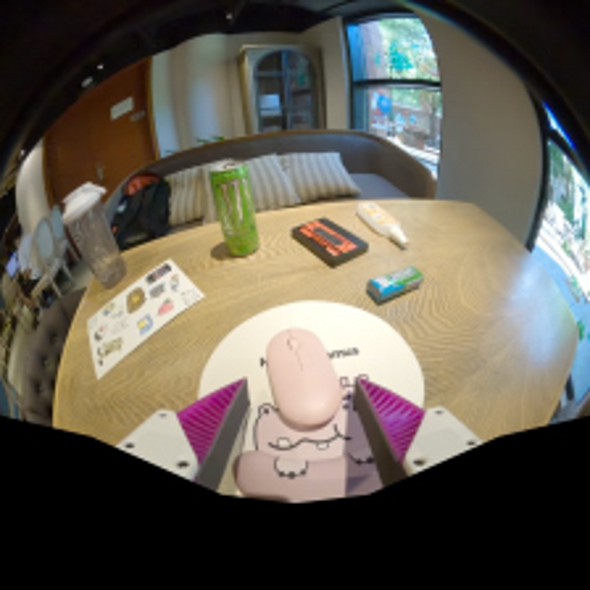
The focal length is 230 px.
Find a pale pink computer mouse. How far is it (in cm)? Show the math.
Position in the image: (304, 380)
Opposite edges: (273, 390), (332, 366)
Size in pixels = √((332 - 273)² + (390 - 366)²) = 64 px
Physical size ≈ 5.7 cm
Distance from the camera = focal length × physical size / size in pixels = 230 × 5.7 / 64 = 20.5 cm
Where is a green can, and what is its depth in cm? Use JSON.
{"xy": [230, 180], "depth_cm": 28.0}
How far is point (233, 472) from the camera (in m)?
0.15
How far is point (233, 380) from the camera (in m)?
0.22
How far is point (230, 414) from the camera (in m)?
0.11
